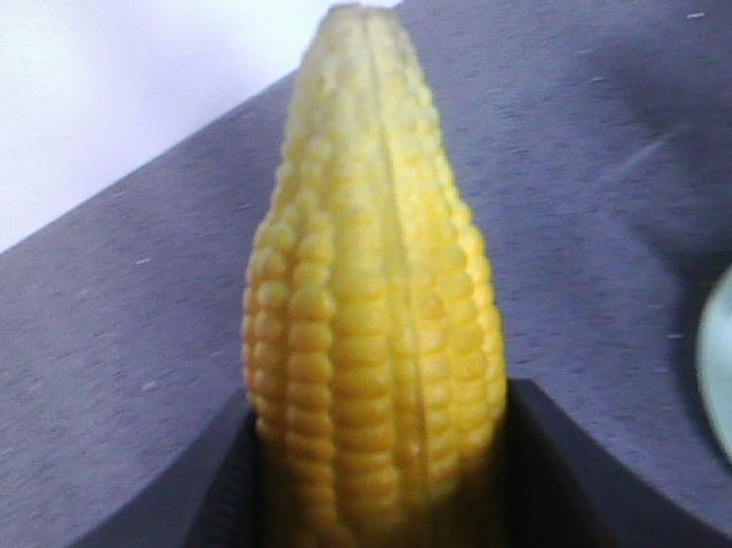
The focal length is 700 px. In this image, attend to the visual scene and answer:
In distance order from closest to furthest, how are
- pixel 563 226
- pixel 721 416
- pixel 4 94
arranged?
pixel 721 416
pixel 4 94
pixel 563 226

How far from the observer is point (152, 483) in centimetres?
8.9

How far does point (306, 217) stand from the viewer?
3.86 inches

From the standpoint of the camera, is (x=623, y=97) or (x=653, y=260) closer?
(x=653, y=260)

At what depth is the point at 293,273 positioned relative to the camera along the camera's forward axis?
9.9 cm

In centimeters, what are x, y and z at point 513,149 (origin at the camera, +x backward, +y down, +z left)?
(-48.2, -8.6, -10.3)

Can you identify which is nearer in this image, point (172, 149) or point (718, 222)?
point (718, 222)

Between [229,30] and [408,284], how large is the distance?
417 mm

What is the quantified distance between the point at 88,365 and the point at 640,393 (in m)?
0.34

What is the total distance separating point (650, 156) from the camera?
0.47 meters

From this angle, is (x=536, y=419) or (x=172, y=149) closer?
(x=536, y=419)

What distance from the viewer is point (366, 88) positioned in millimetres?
97

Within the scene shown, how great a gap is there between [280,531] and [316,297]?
1.28 inches

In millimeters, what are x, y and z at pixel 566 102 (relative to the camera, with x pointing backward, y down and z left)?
(-491, -121, -142)

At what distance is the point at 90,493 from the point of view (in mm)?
432

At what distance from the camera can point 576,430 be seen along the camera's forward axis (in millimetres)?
98

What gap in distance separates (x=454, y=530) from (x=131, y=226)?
46.8cm

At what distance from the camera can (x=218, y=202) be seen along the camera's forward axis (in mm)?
502

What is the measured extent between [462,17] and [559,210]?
0.18 meters

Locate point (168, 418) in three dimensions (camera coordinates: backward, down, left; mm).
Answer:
(-443, 90, 123)

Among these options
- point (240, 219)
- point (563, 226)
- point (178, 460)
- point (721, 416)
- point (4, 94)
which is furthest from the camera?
point (240, 219)

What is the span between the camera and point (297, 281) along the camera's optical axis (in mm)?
98
